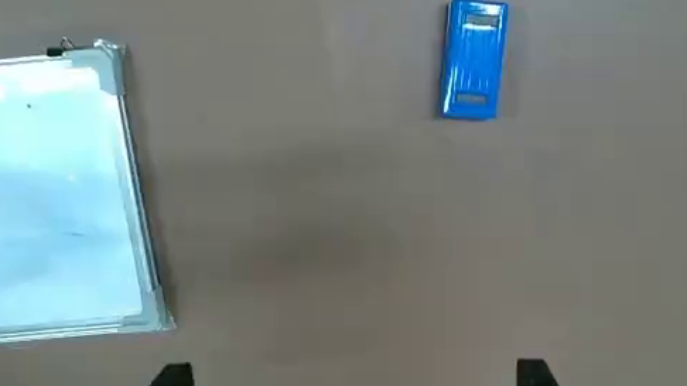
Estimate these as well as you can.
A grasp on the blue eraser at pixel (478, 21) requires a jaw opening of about 0.054 meters.
